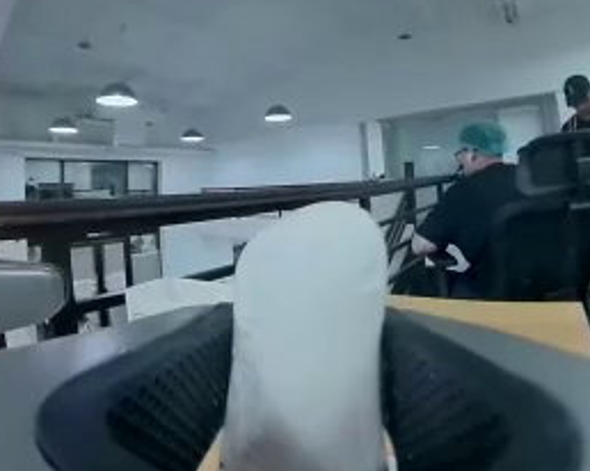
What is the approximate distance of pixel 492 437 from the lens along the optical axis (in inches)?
2.50

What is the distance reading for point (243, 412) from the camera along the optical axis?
0.101m

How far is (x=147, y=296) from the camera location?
0.465 metres

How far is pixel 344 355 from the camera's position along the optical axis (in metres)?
0.093

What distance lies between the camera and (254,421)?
0.099 metres

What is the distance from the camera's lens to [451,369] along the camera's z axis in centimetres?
7.5

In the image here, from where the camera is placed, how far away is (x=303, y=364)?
0.094m

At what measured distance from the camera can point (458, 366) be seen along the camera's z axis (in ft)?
0.240

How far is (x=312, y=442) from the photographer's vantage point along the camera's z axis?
0.095 meters
